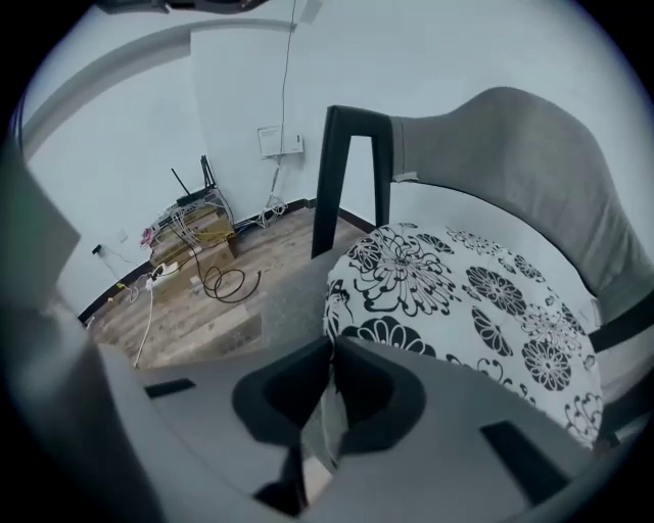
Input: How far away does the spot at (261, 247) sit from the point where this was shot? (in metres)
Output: Maybe 0.994 m.
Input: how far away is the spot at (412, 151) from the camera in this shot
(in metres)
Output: The depth is 0.215 m.
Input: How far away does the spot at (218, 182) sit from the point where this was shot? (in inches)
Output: About 32.6 in.
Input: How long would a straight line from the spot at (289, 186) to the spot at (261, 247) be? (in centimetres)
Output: They're about 57.8 cm apart.
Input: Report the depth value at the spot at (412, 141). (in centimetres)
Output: It's 20.4 cm away.
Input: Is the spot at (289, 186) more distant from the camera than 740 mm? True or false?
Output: true
